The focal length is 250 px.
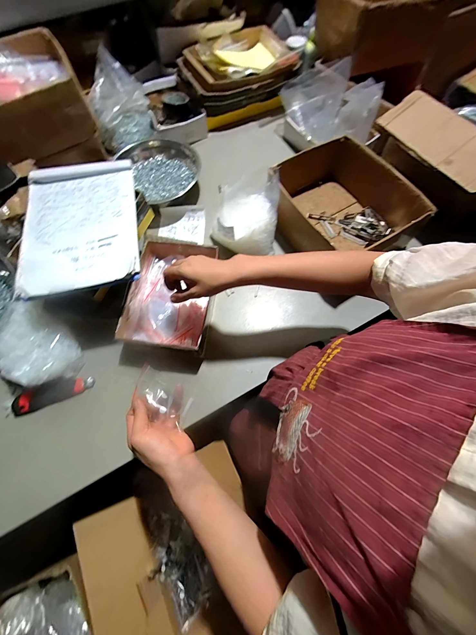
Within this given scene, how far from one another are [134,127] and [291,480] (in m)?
0.968

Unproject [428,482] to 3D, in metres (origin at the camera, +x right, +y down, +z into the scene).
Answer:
(0.129, 0.112, 0.171)

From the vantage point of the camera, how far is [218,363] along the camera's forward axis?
0.552 metres

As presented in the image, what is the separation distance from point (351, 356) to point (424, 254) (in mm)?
160

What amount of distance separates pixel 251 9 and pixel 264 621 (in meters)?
1.448

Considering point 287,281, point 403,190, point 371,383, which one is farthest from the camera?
point 403,190

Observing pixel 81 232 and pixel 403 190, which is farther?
pixel 403 190

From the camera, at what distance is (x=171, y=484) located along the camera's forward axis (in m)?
0.328

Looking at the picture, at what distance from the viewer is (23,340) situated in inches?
19.56

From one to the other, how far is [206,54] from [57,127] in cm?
49.5

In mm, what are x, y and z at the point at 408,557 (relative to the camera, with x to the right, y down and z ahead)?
(106, 149, 156)

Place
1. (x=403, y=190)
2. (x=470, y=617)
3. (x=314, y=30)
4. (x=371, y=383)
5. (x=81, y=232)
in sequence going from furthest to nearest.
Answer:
(x=314, y=30) > (x=403, y=190) > (x=81, y=232) > (x=371, y=383) > (x=470, y=617)

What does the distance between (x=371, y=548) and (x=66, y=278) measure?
1.782ft

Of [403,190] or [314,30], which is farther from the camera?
[314,30]

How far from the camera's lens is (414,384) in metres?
0.217

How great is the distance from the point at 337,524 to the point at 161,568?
0.575 meters

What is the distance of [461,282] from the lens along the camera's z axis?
0.837ft

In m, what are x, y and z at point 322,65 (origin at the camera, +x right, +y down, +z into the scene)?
(0.253, -0.751, 0.751)

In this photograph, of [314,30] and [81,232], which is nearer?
[81,232]

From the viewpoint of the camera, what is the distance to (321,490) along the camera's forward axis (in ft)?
0.722

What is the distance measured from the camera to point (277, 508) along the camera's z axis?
0.274 meters

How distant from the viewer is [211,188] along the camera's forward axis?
0.751 metres

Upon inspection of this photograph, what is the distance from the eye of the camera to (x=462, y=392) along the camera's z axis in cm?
18.9
